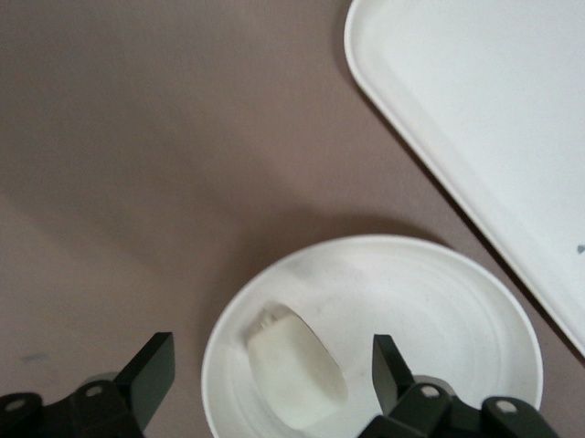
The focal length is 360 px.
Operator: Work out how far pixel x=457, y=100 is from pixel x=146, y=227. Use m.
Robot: ~0.193 m
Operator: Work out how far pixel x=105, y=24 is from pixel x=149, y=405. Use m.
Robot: ~0.191 m
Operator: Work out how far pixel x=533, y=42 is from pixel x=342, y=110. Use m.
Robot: ~0.102 m
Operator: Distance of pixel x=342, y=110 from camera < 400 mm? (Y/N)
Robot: Y
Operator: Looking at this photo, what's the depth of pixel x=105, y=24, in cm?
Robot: ~18.9 cm
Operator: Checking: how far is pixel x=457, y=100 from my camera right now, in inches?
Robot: ~7.4 in
